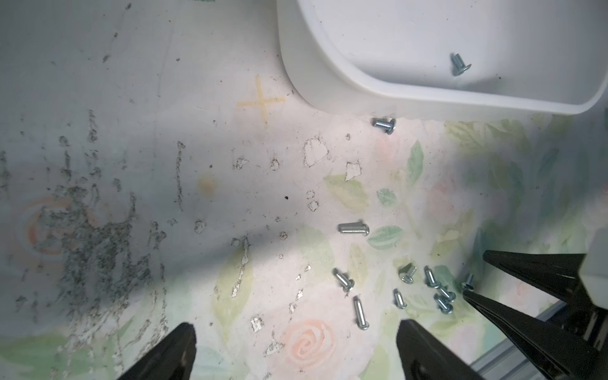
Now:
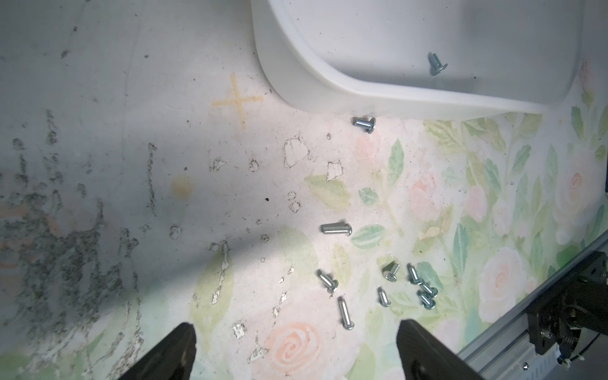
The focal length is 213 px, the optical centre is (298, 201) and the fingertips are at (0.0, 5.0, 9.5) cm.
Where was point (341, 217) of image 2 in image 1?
[359, 217]
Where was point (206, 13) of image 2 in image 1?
[234, 18]
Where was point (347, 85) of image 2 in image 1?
[370, 86]
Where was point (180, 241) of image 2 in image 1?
[204, 235]
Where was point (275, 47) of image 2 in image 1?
[300, 48]
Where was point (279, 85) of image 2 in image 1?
[301, 86]
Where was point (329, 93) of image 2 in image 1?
[351, 94]
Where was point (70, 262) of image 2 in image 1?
[105, 251]
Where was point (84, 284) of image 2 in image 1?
[116, 272]
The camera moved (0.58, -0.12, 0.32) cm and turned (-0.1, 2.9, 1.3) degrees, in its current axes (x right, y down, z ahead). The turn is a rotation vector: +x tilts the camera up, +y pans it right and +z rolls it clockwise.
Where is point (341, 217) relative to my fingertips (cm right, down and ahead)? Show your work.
In image 1: (359, 217)
Lens distortion: small
With the camera's turn undone = (359, 217) rotated by (0.1, -2.9, -1.3) degrees = (348, 215)
Disparity in x = 348 - 341 = 7 px, too small to triangulate
Estimated depth ~ 17.7 cm
Right of the camera = (x - centre x) * depth / focal length = (341 - 298) * 17.7 / 213 = 3.6 cm
Down from the camera = (y - centre y) * depth / focal length = (217 - 201) * 17.7 / 213 = 1.3 cm
Offset = (right, down, depth) - fingertips = (3.6, 1.3, 17.7) - (0.0, 5.0, 9.5) = (3.6, -3.7, 8.2) cm
Between the fingers? no
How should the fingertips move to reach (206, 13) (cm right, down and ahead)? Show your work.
In image 1: (234, 18)
Lens distortion: small
With the camera's turn undone = (234, 18) rotated by (0.1, -2.9, -1.3) degrees = (218, 16)
Disparity in x = 218 - 206 = 12 px
Pixels from centre = 218 - 298 = -80 px
Depth = (focal length * move right - pixels from centre * move ahead) / disparity = (213 * 0.58 - (-80) * 0.32) / 12 = (123.54 - (-25.6)) / 12 = 149.14 / 12 = 12.4 cm
Right of the camera ~ -5.3 cm
Down from the camera ~ -10.2 cm
Offset = (right, down, depth) - fingertips = (-5.3, -10.2, 12.4) - (0.0, 5.0, 9.5) = (-5.3, -15.2, 2.9) cm
Between the fingers? no
